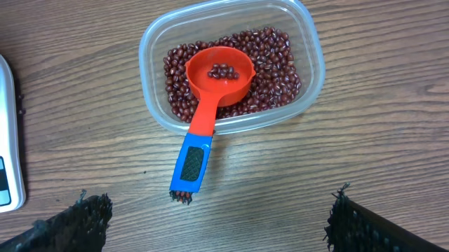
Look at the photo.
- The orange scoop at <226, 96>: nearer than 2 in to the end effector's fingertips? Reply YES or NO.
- NO
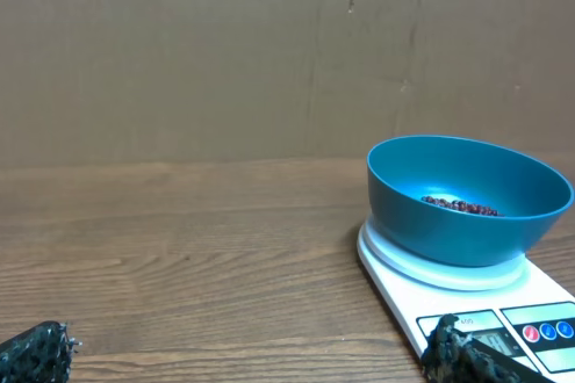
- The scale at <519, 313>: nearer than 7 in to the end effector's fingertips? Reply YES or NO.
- NO
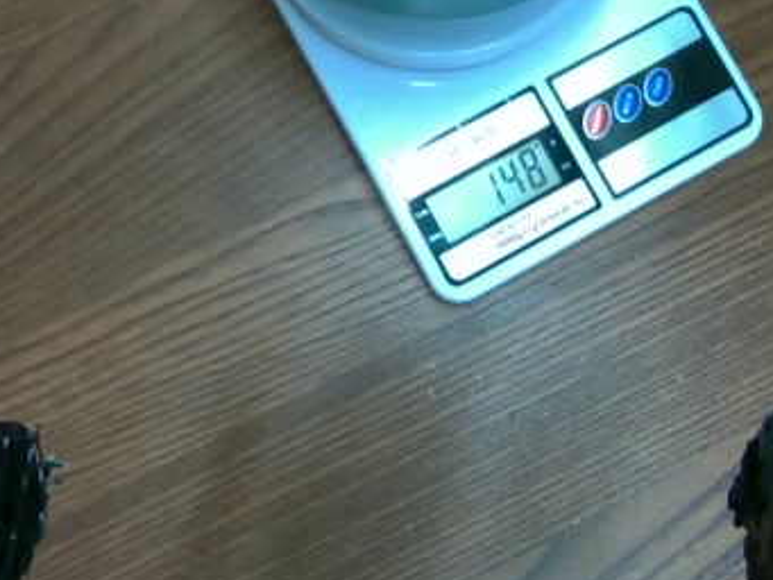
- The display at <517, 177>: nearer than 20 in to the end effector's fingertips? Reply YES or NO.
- YES
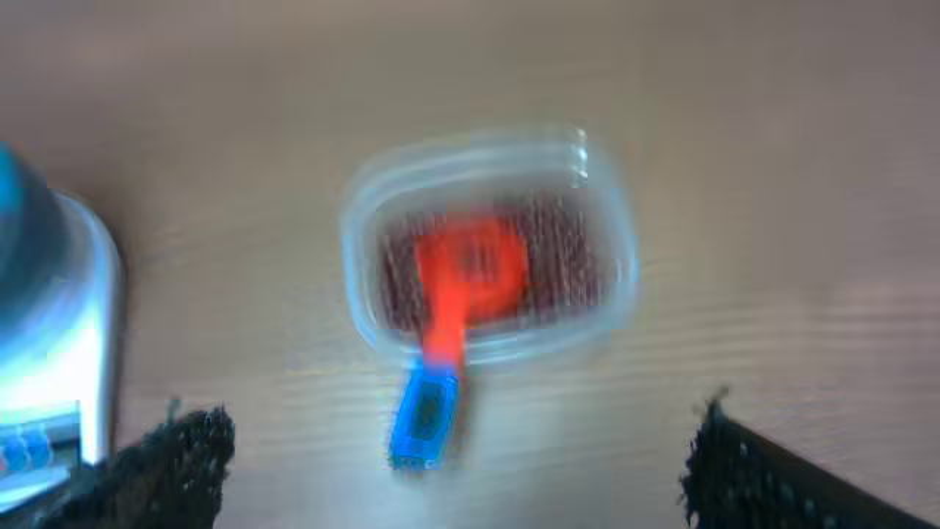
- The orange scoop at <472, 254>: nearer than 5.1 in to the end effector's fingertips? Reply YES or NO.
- NO
